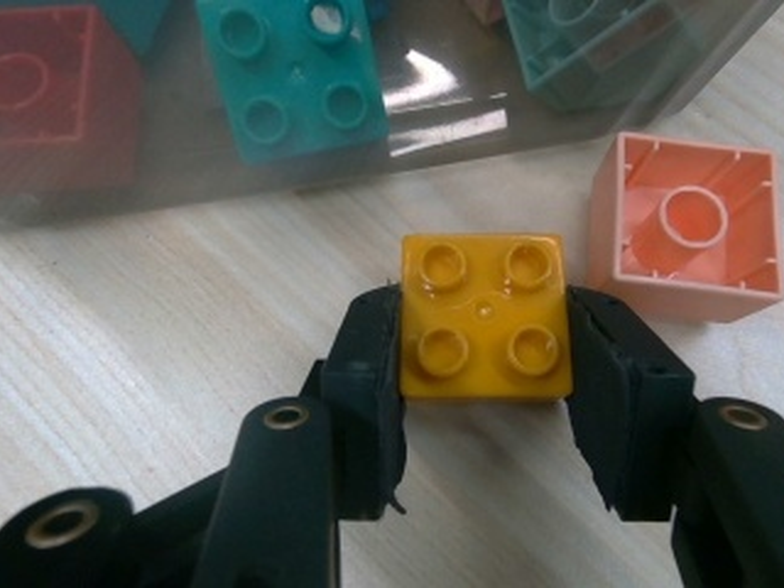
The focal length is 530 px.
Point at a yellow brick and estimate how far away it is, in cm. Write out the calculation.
Position in the image: (483, 280)
Opposite edges: (485, 236), (485, 398)
Span in the image = 398 - 236 = 162 px
True span ~ 2.8 cm
Distance from the camera = focal length * true span / span in the image = 530 * 2.8 / 162 = 9.2 cm
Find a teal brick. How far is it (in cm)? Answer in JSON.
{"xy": [287, 45], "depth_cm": 10.3}
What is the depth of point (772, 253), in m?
0.100
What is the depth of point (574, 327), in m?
0.088
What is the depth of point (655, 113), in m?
0.128
